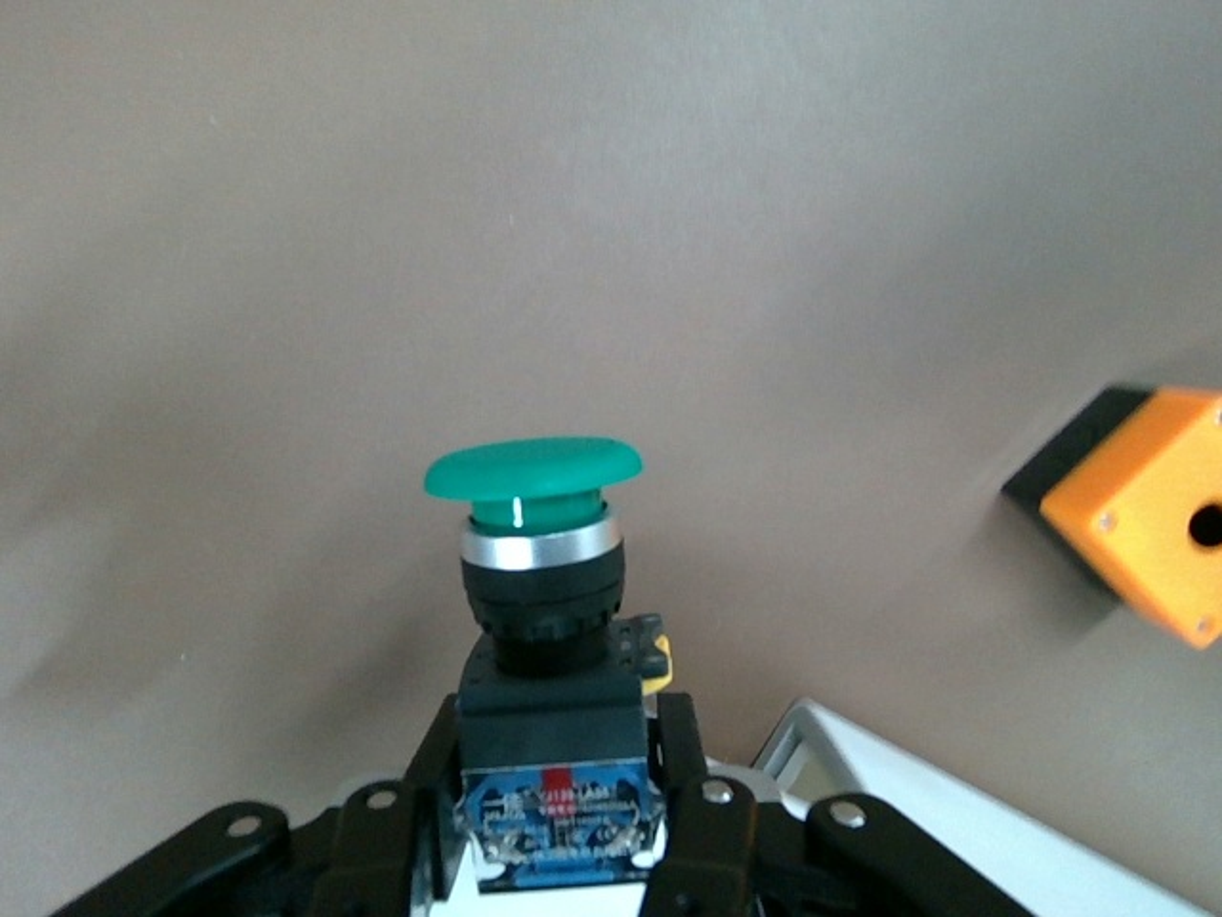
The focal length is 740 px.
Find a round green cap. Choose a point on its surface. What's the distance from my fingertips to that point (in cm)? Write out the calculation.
Where the fingertips would meet: at (566, 730), depth: about 16.4 cm
Round green cap: at (531, 472), depth: about 12.3 cm
Ahead = object depth - fingertip depth = 12.3 - 16.4 = -4.1 cm
Right of the fingertips: about -0.3 cm
Down from the fingertips: about -5.8 cm
Total distance = sqrt(ahead^2 + right^2 + down^2) = sqrt((-4.1)^2 + (-0.3)^2 + (-5.8)^2) = 7.1 cm
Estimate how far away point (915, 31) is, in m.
0.31
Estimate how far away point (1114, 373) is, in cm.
34.1
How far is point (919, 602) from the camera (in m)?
0.36
